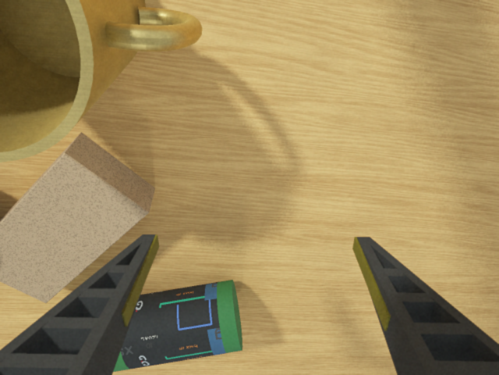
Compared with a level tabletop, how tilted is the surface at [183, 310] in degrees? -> Approx. 71°.
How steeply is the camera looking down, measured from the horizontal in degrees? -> Approx. 57°.
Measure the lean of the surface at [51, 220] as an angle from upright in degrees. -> Approx. 90°.
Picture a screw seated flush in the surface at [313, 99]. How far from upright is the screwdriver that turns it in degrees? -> Approx. 0°.
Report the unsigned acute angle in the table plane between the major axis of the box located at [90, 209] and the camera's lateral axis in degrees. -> Approx. 42°.
